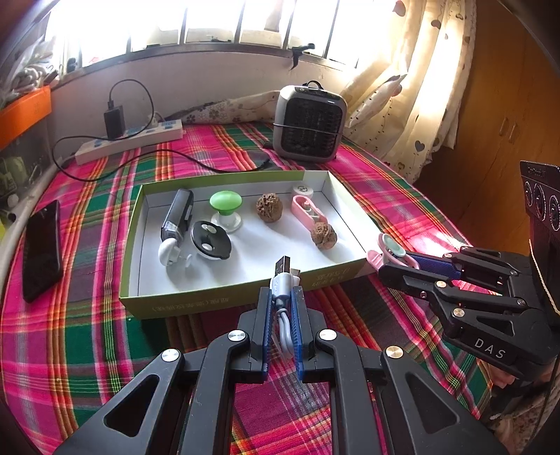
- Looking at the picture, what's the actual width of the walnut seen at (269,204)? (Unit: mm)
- ~28 mm
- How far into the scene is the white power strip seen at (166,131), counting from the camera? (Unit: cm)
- ~35.4 cm
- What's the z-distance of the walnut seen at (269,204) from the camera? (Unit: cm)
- ~22.6 cm
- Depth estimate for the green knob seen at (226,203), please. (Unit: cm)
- ~20.5 cm
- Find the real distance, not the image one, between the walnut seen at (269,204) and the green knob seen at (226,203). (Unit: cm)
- ~4.6 cm
